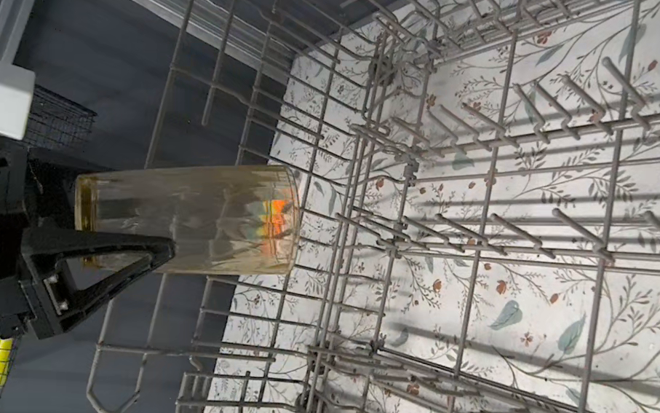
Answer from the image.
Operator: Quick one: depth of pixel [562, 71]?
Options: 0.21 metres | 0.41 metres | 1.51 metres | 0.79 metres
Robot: 0.41 metres
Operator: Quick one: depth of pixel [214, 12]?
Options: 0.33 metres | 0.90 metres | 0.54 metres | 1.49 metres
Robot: 0.90 metres
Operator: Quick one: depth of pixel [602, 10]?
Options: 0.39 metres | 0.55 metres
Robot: 0.39 metres
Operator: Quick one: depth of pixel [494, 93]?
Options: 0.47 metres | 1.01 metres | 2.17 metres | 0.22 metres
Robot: 0.47 metres
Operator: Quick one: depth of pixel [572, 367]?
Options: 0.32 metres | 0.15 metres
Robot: 0.32 metres
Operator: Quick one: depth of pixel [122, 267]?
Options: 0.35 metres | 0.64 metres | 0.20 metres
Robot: 0.35 metres
